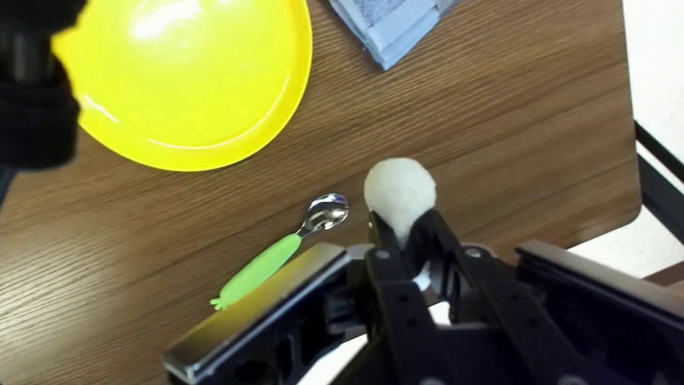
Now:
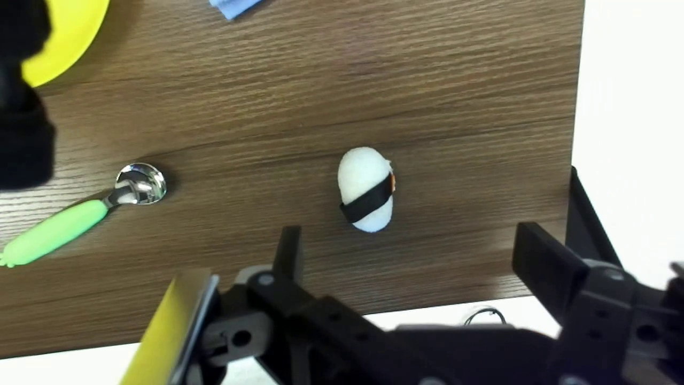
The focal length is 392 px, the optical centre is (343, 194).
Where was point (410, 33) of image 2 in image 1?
[509, 50]
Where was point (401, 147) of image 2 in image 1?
[512, 135]
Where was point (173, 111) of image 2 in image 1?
[343, 149]
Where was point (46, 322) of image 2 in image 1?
hidden
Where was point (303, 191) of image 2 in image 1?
[444, 187]
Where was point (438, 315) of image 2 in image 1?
hidden
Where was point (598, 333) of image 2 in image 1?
on the gripper
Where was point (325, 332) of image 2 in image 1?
on the gripper
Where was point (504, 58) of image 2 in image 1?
[576, 52]
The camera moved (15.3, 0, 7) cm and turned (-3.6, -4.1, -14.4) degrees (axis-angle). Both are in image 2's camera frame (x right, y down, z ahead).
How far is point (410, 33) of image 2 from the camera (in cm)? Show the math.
Match in image 1: (509, 50)
Lens distortion: small
With the camera's turn undone = (509, 50) rotated by (3.6, 4.1, 14.4) degrees = (583, 68)
Disparity in x = 583 - 410 = 173 px
Pixels from centre = 583 - 343 = 240 px
Depth = (focal length * move right - pixels from centre * move ahead) / disparity = (392 * 15.3 - 240 * 7) / 173 = (5997.6 - 1680) / 173 = 4317.6 / 173 = 25.0 cm
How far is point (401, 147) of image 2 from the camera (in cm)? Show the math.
Match in image 1: (512, 135)
Lens distortion: small
With the camera's turn undone = (512, 135) rotated by (3.6, 4.1, 14.4) degrees = (561, 157)
Disparity in x = 561 - 401 = 160 px
Pixels from centre = 561 - 343 = 218 px
Depth = (focal length * move right - pixels from centre * move ahead) / disparity = (392 * 15.3 - 218 * 7) / 160 = (5997.6 - 1526) / 160 = 4471.6 / 160 = 27.9 cm
